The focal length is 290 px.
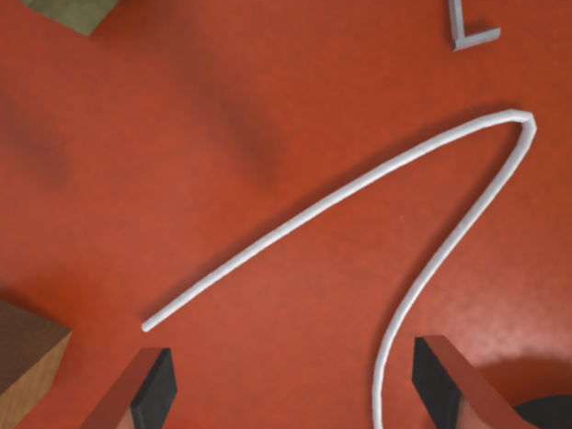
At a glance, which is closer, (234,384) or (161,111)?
(161,111)

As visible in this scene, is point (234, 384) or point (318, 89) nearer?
point (318, 89)

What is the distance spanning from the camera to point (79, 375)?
147 mm

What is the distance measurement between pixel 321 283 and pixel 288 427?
8.5 cm

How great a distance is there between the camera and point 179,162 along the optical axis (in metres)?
0.118

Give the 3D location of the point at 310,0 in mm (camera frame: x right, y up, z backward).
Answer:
(8, 75, -103)

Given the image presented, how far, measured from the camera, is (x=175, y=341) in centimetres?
14.1

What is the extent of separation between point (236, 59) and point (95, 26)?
0.166ft

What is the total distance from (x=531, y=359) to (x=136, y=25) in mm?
224

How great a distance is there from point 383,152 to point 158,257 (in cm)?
10.5

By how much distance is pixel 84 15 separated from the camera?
0.319 feet

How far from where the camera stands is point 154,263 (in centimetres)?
13.0

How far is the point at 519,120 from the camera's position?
11.0 cm

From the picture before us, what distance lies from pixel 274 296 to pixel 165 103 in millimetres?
92

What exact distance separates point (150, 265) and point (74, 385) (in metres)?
0.081

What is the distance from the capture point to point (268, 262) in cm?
13.0

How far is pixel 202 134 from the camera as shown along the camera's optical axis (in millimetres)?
115

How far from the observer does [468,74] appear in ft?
0.357

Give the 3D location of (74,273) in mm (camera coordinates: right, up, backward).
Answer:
(-94, -26, -132)

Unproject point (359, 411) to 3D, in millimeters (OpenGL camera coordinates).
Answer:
(37, -101, -151)
